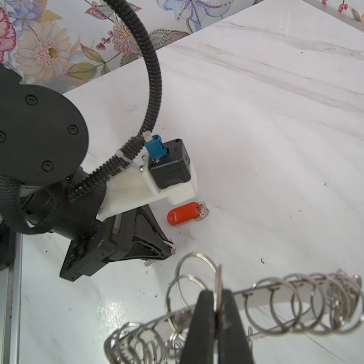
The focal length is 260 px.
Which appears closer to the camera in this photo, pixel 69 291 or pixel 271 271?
pixel 271 271

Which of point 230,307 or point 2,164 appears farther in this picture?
point 2,164

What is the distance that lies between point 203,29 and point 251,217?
48.8 centimetres

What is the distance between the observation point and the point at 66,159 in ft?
0.57

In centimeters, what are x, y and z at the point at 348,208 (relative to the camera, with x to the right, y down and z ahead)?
(21.0, 3.2, 30.7)

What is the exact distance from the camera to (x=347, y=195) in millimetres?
316

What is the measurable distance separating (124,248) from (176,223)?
130 millimetres

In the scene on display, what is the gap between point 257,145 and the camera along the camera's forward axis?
0.40 m

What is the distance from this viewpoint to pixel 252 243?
325 millimetres

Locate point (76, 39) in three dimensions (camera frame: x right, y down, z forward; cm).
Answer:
(-24.2, -31.3, 61.3)

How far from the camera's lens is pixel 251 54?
1.702 ft

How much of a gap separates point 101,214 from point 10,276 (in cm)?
25.0

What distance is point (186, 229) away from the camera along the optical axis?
36.2 centimetres

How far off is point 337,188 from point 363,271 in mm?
99

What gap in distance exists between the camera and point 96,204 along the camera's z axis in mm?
250

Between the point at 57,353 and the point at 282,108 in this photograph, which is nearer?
the point at 57,353

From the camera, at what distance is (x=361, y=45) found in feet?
1.45
